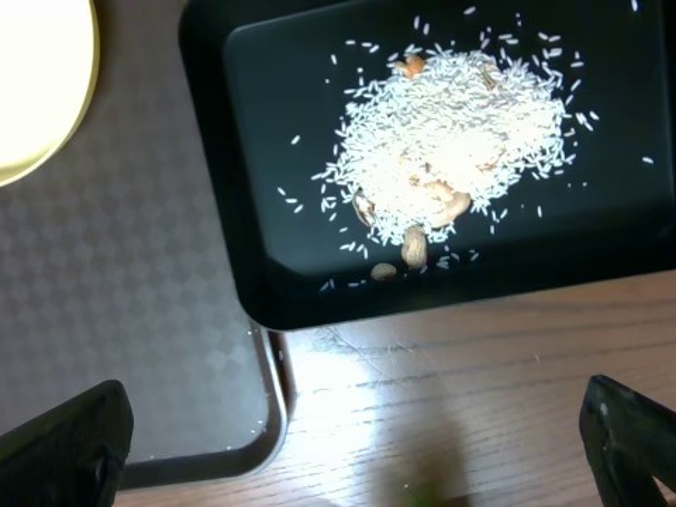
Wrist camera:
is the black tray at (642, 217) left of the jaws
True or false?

false

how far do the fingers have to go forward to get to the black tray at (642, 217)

7.3 in

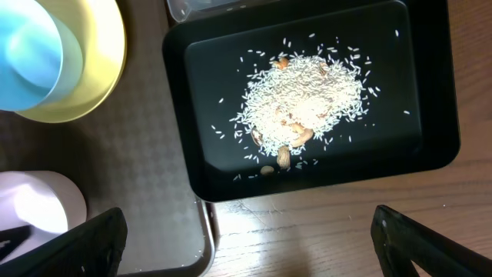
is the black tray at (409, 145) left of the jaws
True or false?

false

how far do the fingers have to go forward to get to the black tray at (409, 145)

7.1 in

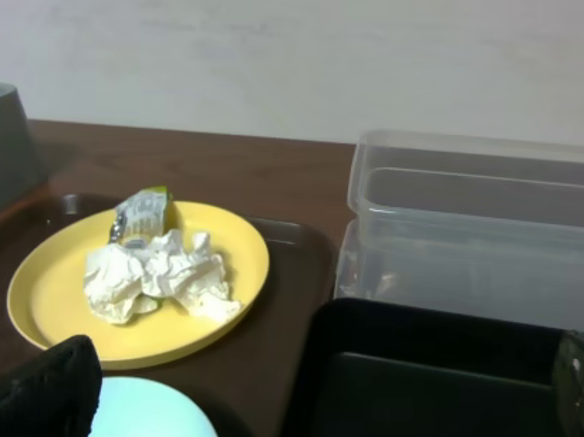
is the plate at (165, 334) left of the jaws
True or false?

true

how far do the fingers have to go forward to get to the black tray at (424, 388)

5.6 in

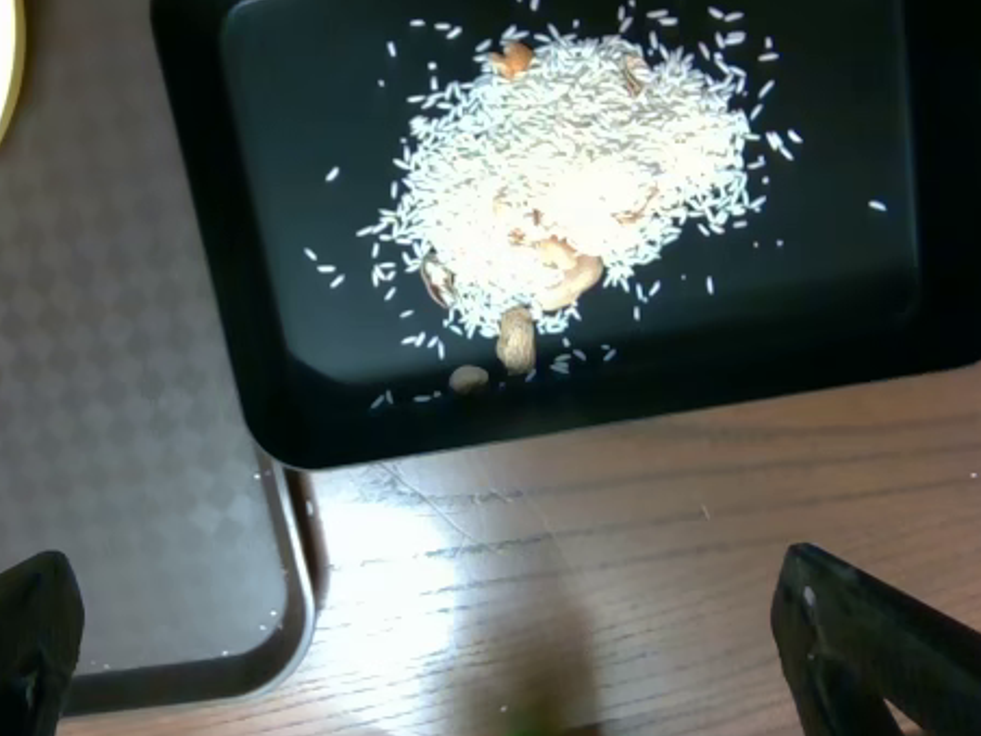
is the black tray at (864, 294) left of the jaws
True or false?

false

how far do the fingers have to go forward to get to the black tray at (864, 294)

7.3 in

